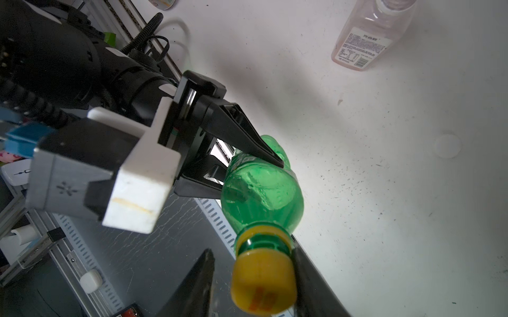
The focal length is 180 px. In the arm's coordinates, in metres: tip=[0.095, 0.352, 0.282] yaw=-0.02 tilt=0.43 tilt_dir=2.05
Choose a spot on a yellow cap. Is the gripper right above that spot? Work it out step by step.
Yellow cap: pixel (263, 282)
Going straight down, the gripper lands at: (253, 257)
Error right in the picture ≈ 0.009 m
Error up in the picture ≈ 0.006 m, ignoring height (the point only appears below the landing spot because of the viewpoint)
Picture right, in the arm's axes = (cos(yaw), sin(yaw)) = (cos(-0.02), sin(-0.02)) = (1.000, -0.020)
Picture up, in the arm's axes = (-sin(yaw), cos(yaw)) = (0.020, 1.000)
Move = error right × picture right + error up × picture up = 0.009 × (1.000, -0.020) + 0.006 × (0.020, 1.000) = (0.009, 0.006) m
New position = tip + move = (0.095, 0.352) + (0.009, 0.006) = (0.104, 0.358) m
Length of the move = √(0.009² + 0.006²) = 0.011 m
Lined up (within 0.02 m)? 0.011 < 0.02, so yes
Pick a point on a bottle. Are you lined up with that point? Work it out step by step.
Bottle: pixel (376, 25)
Going straight down, the gripper lands at: (253, 257)
Error right in the picture ≈ 0.111 m
Error up in the picture ≈ 0.183 m
Picture right, in the arm's axes = (cos(yaw), sin(yaw)) = (cos(-0.02), sin(-0.02)) = (1.000, -0.020)
Picture up, in the arm's axes = (-sin(yaw), cos(yaw)) = (0.020, 1.000)
Move = error right × picture right + error up × picture up = 0.111 × (1.000, -0.020) + 0.183 × (0.020, 1.000) = (0.115, 0.181) m
New position = tip + move = (0.095, 0.352) + (0.115, 0.181) = (0.210, 0.533) m
Length of the move = √(0.115² + 0.181²) = 0.214 m
Lined up (within 0.02 m)? 0.214 ≥ 0.02, so no
